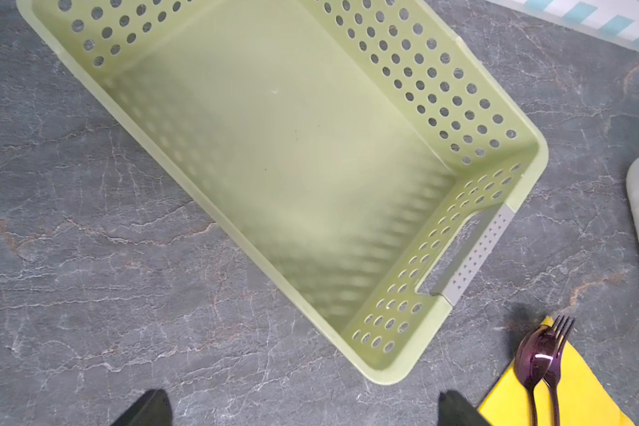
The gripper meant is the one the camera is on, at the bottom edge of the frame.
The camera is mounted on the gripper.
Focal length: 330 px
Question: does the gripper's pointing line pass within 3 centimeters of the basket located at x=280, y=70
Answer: no

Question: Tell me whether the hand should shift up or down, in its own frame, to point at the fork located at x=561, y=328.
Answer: down

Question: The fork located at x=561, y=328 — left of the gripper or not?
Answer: no

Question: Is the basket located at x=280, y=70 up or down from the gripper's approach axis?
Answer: up

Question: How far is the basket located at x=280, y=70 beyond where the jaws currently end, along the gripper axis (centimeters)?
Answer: 26 centimeters

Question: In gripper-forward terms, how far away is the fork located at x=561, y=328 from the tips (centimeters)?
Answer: 16 centimeters

